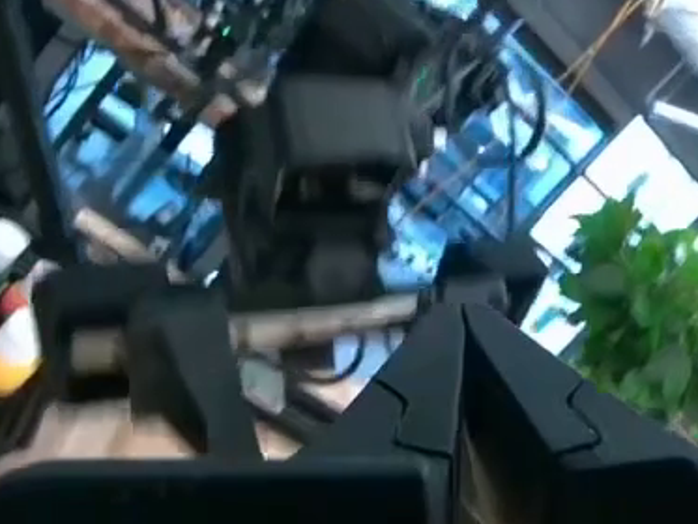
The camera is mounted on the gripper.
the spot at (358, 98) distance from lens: 0.2m
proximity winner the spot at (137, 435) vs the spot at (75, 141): the spot at (137, 435)
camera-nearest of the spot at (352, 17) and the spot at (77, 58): the spot at (352, 17)
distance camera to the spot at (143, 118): 2.8m
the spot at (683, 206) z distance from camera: 4.4m
